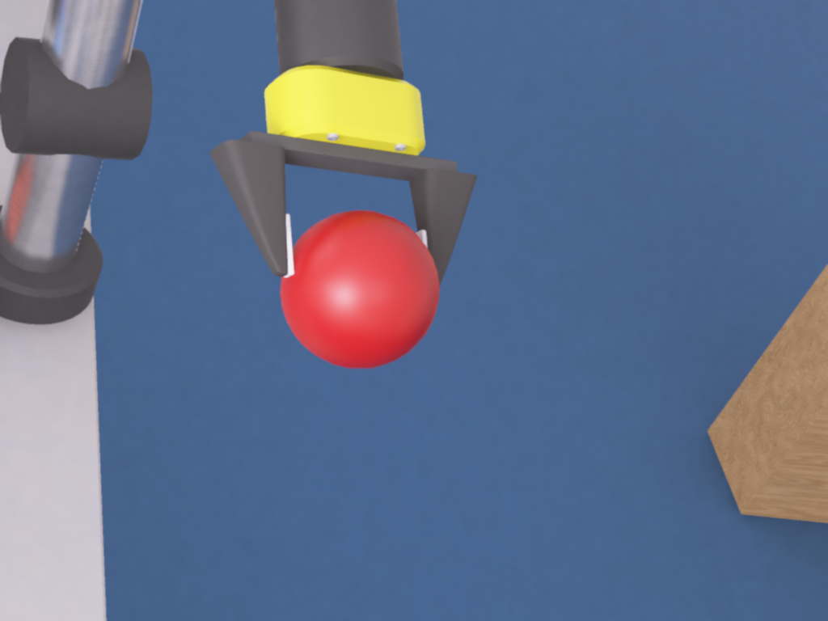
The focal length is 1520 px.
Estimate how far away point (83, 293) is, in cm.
108.1
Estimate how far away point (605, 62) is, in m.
3.277
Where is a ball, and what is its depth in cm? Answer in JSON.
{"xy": [360, 289], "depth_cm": 60.7}
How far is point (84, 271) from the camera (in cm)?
108.5
